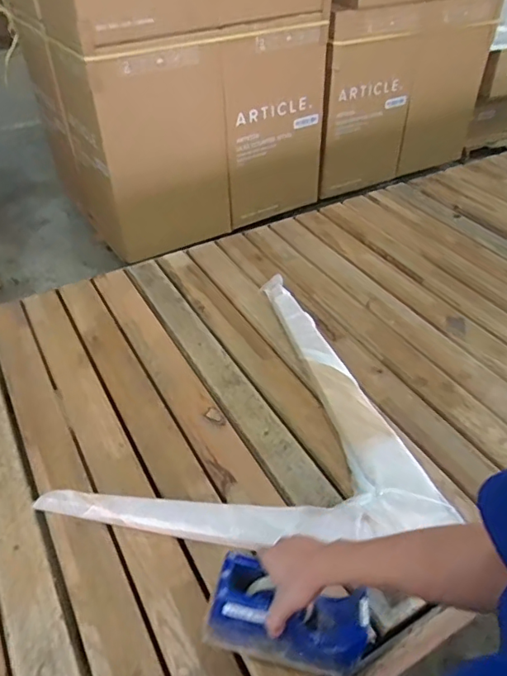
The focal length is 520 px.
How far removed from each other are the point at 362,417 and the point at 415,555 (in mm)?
573

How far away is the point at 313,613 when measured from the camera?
71.5 centimetres

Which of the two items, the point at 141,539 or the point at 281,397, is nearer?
the point at 141,539

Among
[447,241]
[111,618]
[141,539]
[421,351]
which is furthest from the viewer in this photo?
[447,241]

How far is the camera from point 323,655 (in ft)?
2.247

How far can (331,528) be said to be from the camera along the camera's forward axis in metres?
0.881

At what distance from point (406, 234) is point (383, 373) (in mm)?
726

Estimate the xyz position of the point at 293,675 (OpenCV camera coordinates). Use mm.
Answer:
(60, 504, 769)

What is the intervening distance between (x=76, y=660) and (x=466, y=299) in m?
1.254

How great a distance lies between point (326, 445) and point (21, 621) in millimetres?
627

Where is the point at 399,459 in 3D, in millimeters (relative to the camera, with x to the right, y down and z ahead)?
(288, 241, 1019)

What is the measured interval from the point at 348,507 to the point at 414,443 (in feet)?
0.818

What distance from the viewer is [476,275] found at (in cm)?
156.2

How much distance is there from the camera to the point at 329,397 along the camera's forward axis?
3.731 ft

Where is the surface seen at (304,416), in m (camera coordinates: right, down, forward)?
(0.111, 0.171, 1.126)

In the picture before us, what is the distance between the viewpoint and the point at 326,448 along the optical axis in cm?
107.9

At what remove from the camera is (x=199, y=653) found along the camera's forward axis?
2.610ft

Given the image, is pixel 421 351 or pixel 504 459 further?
pixel 421 351

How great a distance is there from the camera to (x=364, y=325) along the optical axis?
132.1cm

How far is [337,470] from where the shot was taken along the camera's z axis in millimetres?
1049

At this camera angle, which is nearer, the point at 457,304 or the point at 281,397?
the point at 281,397

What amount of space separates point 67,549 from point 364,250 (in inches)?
45.30

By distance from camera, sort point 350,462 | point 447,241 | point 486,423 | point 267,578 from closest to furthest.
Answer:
point 267,578 → point 350,462 → point 486,423 → point 447,241
